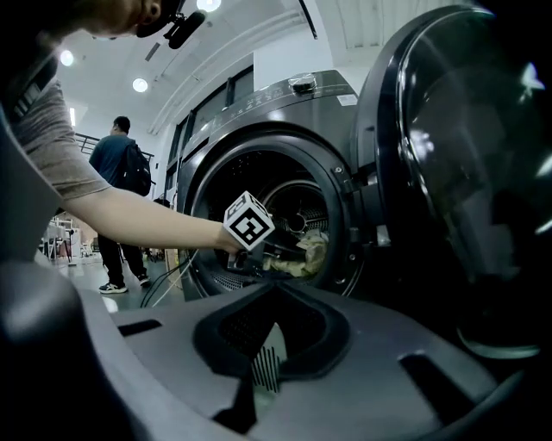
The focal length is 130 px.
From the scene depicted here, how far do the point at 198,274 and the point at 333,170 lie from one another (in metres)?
0.438

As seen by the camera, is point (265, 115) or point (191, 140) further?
point (191, 140)

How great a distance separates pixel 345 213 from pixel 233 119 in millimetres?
348

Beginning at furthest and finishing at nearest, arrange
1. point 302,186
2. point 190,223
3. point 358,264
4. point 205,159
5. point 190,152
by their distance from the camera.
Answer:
point 302,186
point 190,152
point 205,159
point 190,223
point 358,264

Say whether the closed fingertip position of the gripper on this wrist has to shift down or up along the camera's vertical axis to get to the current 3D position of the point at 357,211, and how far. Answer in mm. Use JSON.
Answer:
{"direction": "up", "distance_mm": 61}

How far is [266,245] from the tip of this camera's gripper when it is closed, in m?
0.135

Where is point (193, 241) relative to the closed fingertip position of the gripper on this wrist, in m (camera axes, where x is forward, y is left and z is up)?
(0.128, 0.158, 0.006)

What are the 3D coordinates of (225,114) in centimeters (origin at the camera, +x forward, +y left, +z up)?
(30.6, 14.6, 30.5)

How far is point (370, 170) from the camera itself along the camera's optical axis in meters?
0.127

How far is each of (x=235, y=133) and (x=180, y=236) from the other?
0.878 ft

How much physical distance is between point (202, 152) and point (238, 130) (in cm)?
14.1

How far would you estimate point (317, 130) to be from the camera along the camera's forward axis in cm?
20.0

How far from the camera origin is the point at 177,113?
296.2 cm

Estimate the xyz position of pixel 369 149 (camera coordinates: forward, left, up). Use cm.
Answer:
(11.7, -10.5, 7.7)

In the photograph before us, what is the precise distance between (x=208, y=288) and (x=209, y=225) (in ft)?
0.689

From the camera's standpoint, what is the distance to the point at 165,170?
318.9cm

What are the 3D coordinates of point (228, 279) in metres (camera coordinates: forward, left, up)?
(0.328, 0.131, -0.169)

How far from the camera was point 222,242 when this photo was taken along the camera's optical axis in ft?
0.841

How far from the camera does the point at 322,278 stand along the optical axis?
201 mm

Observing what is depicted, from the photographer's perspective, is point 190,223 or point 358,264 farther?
point 190,223

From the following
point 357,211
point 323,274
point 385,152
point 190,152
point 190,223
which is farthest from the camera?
point 190,152

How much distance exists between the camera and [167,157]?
323.6 cm

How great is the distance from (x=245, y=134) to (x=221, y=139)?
6.9 cm

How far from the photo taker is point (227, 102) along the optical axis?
2.288 m

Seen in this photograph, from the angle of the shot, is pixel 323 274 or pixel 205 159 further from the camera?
pixel 205 159

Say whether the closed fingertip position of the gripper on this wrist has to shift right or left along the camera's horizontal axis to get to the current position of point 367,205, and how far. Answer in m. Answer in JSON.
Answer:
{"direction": "right", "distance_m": 0.110}

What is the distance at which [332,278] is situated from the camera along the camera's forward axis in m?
0.195
